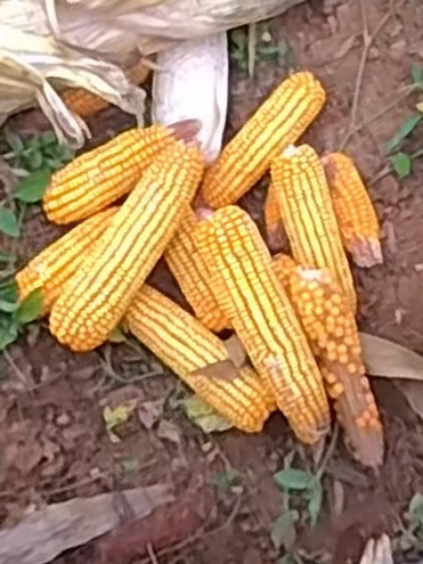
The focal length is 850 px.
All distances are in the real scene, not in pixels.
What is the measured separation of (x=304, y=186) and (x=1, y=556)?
1.203 feet

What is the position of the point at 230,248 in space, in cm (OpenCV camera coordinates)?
(1.6, -2.8, 69.7)

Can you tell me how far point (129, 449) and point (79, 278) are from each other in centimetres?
15.1

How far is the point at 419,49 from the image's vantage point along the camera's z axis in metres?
0.761

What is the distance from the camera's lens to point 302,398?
28.32 inches

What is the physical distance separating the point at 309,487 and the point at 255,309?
18.2 centimetres

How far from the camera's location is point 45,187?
29.46 inches

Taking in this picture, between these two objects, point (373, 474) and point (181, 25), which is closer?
point (181, 25)

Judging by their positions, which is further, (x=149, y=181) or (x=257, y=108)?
(x=257, y=108)

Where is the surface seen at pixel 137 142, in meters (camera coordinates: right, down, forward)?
(-0.064, -0.120, 0.728)

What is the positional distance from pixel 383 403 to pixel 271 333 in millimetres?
151

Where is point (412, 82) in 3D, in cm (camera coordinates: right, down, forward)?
(18.8, -18.5, 76.9)

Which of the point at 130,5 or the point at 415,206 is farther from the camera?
the point at 415,206

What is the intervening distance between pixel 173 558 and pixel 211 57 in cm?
42.5

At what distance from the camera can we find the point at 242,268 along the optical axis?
27.56 inches

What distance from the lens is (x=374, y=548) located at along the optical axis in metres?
0.798

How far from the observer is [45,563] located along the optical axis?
66.7 cm

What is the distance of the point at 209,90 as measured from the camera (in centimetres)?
76.1

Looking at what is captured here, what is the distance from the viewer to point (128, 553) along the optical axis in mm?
687

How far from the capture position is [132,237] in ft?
2.302

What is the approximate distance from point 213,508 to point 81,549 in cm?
13.7
